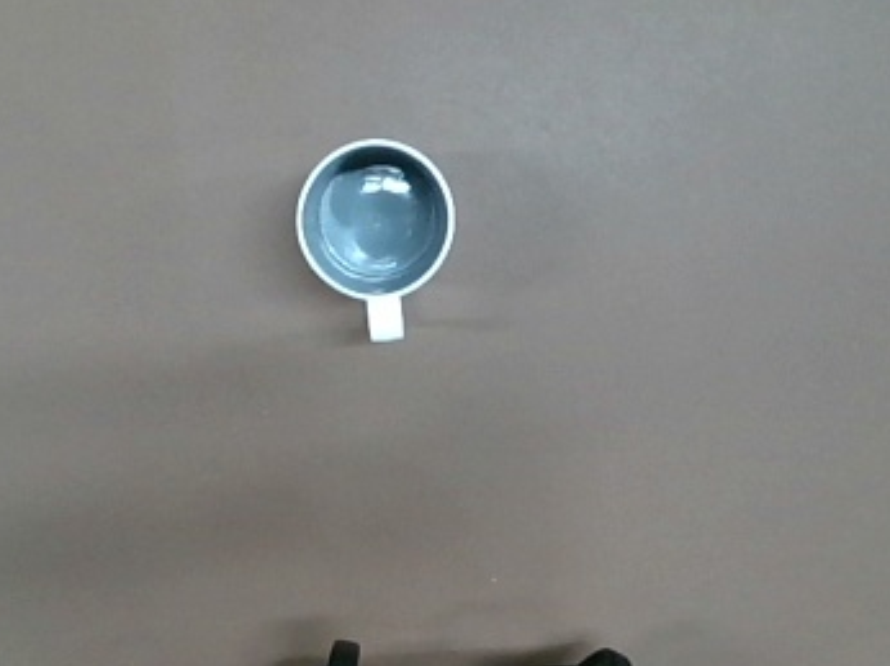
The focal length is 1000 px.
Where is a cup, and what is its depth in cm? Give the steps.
Pixel: (376, 204)
Endpoints: (325, 280), (444, 182)
Size in the image = sqrt((444 - 325)^2 + (280 - 182)^2) = 154 px
Physical size: about 8.7 cm
Depth = focal length * physical size / size in the image = 1000 * 8.7 / 154 = 56.5 cm
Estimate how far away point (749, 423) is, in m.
0.632
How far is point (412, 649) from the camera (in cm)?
66.5
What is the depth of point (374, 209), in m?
0.596
